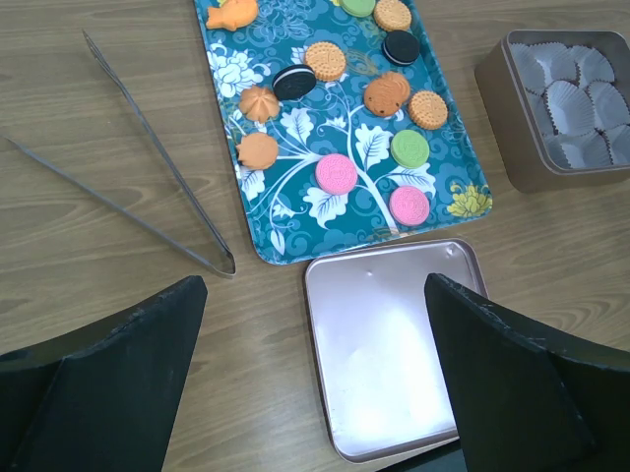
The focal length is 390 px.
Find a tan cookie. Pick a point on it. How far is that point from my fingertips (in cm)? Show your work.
Where the fingertips would meet: at (313, 284), depth ~ 14.9 cm
Tan cookie: at (257, 147), depth ~ 37.7 cm
Forward = object depth - fingertip depth = 37.7 - 14.9 = 22.8 cm
Right of the fingertips ~ -5.8 cm
Down from the fingertips ~ -10.7 cm
Distance = sqrt(forward**2 + right**2 + down**2) = sqrt(22.8**2 + (-5.8)**2 + (-10.7)**2) = 25.8 cm
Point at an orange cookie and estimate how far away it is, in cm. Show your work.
Pixel: (325, 58)
Opposite edges: (313, 44), (339, 77)
Size in pixels = sqrt((339 - 313)**2 + (77 - 44)**2) = 42 px
Physical size ~ 4.9 cm
Depth = focal length * physical size / size in pixels = 390 * 4.9 / 42 = 45.5 cm
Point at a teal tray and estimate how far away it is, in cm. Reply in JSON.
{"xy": [298, 221], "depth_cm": 38.1}
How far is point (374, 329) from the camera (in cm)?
37.0
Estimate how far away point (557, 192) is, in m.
0.46
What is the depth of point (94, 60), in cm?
38.6
